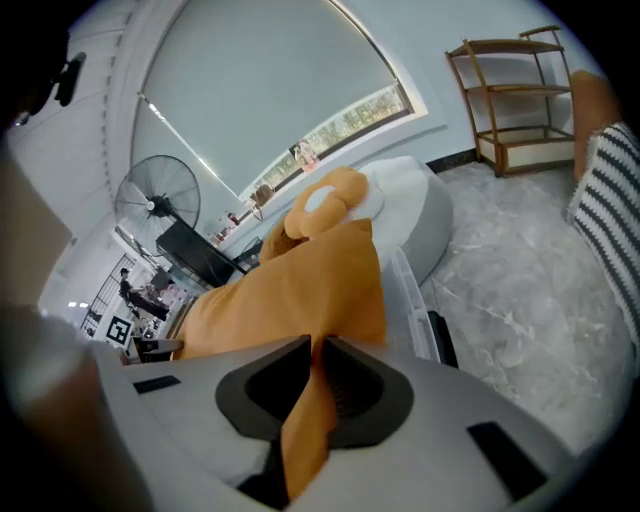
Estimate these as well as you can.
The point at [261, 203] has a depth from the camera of 1.437 m.
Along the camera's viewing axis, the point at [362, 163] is 0.872 m out.
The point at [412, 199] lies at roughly 0.410 m from the camera.
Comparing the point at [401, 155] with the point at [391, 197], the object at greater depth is the point at [401, 155].
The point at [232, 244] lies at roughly 1.988 m from the camera.
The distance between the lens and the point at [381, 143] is 0.748 m.
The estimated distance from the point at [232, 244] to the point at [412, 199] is 2.202 m.
